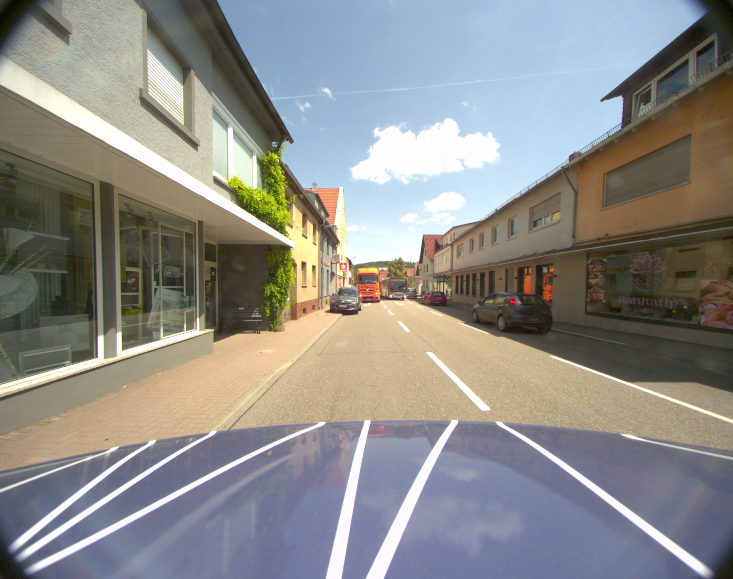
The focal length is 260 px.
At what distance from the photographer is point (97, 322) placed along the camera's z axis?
345 centimetres

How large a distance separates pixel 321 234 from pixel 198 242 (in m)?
13.3

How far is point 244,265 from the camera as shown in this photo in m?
8.78

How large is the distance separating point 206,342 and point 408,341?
5447 mm

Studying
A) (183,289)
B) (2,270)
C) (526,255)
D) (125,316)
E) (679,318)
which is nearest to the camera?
(2,270)

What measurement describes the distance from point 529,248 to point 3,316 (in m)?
17.4

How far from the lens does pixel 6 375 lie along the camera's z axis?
9.12 feet

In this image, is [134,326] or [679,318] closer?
[134,326]

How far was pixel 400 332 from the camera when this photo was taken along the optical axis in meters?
9.85

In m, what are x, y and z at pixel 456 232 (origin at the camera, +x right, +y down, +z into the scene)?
(10.91, -7.37, 31.75)

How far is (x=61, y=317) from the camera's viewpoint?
3843 mm

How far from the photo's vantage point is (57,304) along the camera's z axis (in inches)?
145

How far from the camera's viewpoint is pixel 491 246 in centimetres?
1944

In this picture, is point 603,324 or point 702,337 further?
point 603,324

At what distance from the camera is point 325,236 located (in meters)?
19.7

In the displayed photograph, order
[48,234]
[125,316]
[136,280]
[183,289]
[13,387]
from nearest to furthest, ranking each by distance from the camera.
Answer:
[13,387], [48,234], [125,316], [136,280], [183,289]

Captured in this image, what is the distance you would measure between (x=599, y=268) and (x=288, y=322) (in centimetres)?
1276

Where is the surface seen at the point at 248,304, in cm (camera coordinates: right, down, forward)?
(-411, 42, 883)

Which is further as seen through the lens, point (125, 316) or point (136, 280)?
point (136, 280)

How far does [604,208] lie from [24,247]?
47.6ft

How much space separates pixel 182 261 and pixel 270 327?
4.22 meters

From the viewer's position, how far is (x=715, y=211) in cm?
645

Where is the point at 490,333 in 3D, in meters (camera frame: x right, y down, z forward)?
(4.67, 1.56, 9.83)
